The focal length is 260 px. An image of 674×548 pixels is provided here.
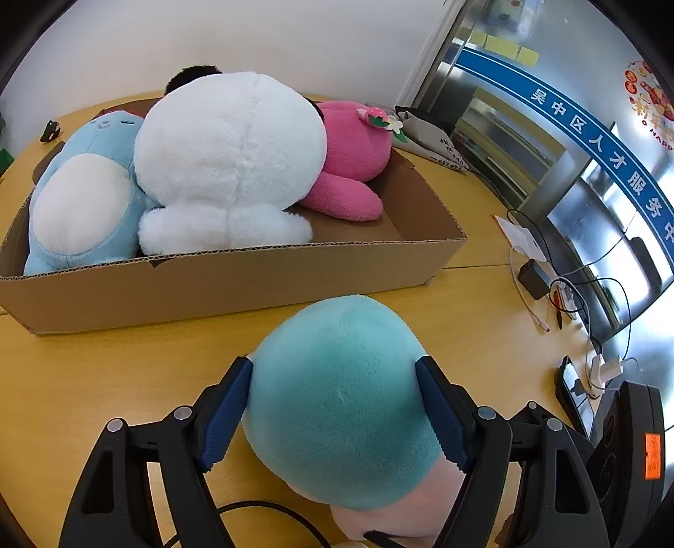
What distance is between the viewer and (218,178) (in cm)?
13.8

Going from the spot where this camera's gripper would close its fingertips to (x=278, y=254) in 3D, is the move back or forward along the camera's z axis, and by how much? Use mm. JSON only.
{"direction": "forward", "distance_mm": 26}

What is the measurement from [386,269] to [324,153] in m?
0.113

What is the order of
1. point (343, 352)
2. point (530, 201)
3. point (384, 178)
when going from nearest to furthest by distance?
point (343, 352) → point (384, 178) → point (530, 201)

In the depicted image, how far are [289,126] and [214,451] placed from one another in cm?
18.2

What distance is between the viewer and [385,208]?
13.84 inches

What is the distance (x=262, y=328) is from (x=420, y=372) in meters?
0.144

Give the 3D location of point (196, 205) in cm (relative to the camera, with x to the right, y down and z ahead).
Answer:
(-8.7, -5.6, 14.6)

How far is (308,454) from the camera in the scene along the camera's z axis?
92 mm

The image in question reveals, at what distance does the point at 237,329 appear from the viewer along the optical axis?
0.669 feet

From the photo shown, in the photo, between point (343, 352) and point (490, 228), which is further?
point (490, 228)

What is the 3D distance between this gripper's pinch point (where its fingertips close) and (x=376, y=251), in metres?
0.097

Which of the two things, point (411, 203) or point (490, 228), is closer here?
point (411, 203)

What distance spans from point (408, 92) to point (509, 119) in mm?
427

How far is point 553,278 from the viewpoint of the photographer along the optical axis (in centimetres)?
49.6

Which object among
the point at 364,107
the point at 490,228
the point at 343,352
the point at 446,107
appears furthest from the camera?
the point at 446,107

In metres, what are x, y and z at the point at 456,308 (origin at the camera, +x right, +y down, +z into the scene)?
(0.156, 0.021, 0.304)

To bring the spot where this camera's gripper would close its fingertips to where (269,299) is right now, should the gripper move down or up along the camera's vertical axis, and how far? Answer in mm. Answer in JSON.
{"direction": "up", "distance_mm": 28}

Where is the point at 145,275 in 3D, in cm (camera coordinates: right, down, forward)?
(-11.0, -0.9, 12.6)

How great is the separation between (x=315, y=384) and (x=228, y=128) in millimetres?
148

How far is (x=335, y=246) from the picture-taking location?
171 millimetres

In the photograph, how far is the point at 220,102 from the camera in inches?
4.79

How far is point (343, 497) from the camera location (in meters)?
0.092

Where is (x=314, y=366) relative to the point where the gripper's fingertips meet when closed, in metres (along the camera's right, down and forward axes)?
(-0.007, -0.006, -0.032)

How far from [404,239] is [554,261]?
0.615 m

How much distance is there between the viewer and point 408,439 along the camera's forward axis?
9.4cm

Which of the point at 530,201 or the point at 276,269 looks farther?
the point at 530,201
